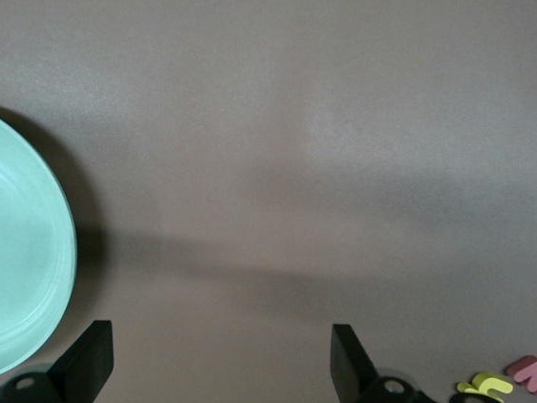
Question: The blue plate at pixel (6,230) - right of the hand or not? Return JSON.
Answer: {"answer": false}

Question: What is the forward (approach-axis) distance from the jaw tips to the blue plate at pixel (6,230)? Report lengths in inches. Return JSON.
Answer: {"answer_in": 3.9}

